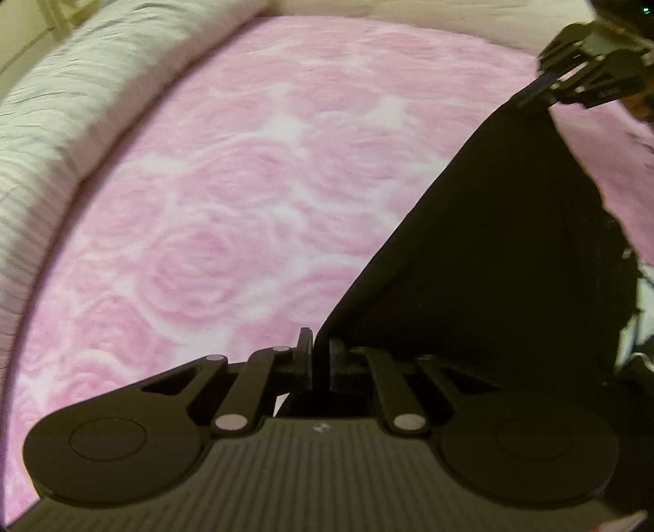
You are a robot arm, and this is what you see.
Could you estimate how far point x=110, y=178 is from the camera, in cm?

31 centimetres

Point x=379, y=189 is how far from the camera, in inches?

11 inches

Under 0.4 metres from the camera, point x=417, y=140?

Yes

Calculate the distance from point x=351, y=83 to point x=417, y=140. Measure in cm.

13 centimetres

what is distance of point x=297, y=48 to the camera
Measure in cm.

41 centimetres

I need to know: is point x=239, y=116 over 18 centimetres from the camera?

Yes

